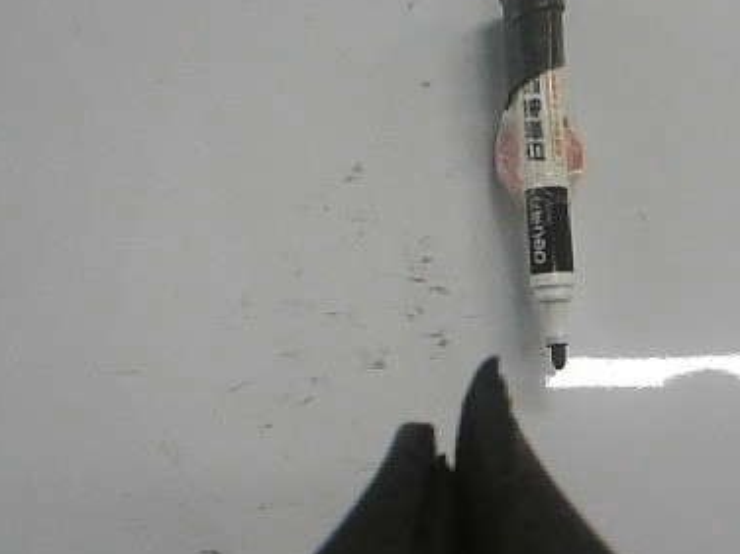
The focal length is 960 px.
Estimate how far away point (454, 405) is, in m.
0.324
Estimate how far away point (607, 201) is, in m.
0.334
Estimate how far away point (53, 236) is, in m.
0.336
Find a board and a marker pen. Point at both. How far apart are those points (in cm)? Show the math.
Board: pixel (71, 138), depth: about 34.1 cm
Marker pen: pixel (538, 146), depth: about 31.1 cm
Difference in the image plane: about 16.3 cm
Depth difference = 34.1 - 31.1 = 3.0 cm
Total distance = sqrt(difference in the image plane^2 + depth difference^2) = sqrt(16.3^2 + 3.0^2) = 16.6 cm
